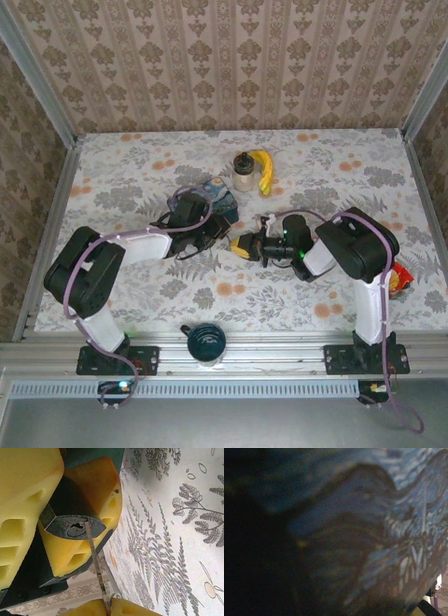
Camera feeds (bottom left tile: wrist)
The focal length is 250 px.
Along the viewing direction, how far away is the padlock at (70, 524)?
[A] 30.4 inches
[B] 15.3 inches
[C] 7.7 inches
[D] 3.9 inches
D
Along the viewing direction, how far away is the surface at (130, 585)?
[A] 29.2 inches
[B] 20.1 inches
[C] 13.9 inches
C
Along the viewing direction, how far away is the surface at (181, 569)?
[A] 2.7 inches
[B] 5.7 inches
B
Along the viewing direction, how far away is the surface at (140, 614)?
[A] 1.7 inches
[B] 5.4 inches
[C] 3.1 inches
[D] 1.0 inches
C
Along the viewing direction, how far away is the surface at (12, 546)?
[A] 7.2 inches
[B] 28.2 inches
[C] 14.2 inches
[D] 3.6 inches
D
Along the viewing direction, how far away is the surface at (218, 460)?
[A] 3.3 inches
[B] 6.6 inches
A
Report the depth value at the surface at (173, 459).
[A] 20.5 inches
[B] 12.4 inches
[C] 4.6 inches
[D] 7.6 inches
C
How far back from the lens is the surface at (29, 485)?
[A] 3.1 inches
[B] 4.9 inches
[C] 7.7 inches
[D] 1.9 inches
A
